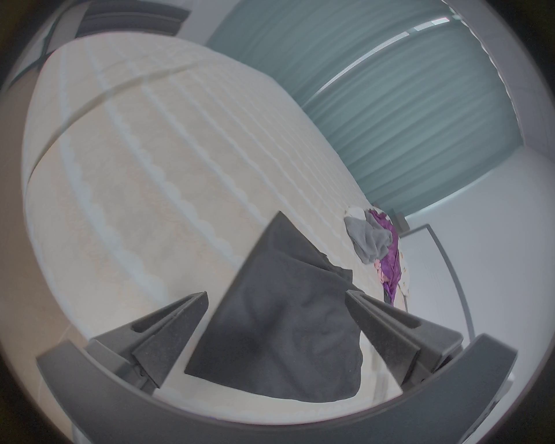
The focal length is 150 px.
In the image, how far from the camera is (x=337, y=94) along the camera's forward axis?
3.524ft

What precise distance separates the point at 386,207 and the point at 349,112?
1116 mm

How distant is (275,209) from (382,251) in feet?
1.404

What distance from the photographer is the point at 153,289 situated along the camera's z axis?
97 millimetres

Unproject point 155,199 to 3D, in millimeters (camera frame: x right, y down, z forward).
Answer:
(-124, -23, 126)

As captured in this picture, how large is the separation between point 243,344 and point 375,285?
1.820 feet

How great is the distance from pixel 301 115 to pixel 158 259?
1064mm

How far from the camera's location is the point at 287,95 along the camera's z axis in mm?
941

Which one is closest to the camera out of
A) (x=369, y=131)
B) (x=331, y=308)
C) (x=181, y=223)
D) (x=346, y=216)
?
(x=181, y=223)

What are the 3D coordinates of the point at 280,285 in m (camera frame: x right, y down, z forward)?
(0.004, 0.077, 0.176)

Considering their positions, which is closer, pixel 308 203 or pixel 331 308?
pixel 331 308

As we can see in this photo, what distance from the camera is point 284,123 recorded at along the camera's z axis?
0.498 meters

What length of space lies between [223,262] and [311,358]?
6.73 inches

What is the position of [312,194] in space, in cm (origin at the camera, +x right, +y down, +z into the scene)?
(9.1, -7.2, 38.2)

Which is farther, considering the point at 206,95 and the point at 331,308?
the point at 206,95

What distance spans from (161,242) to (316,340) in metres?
0.224

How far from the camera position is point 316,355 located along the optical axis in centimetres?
16.0

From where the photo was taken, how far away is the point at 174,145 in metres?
0.162

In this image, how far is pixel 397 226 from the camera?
1.361 m

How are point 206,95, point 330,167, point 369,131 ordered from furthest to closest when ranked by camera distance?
point 369,131 → point 330,167 → point 206,95

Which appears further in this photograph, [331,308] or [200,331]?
[331,308]

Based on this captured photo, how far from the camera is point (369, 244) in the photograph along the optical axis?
17.17 inches

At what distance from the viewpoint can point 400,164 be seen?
119.0 centimetres
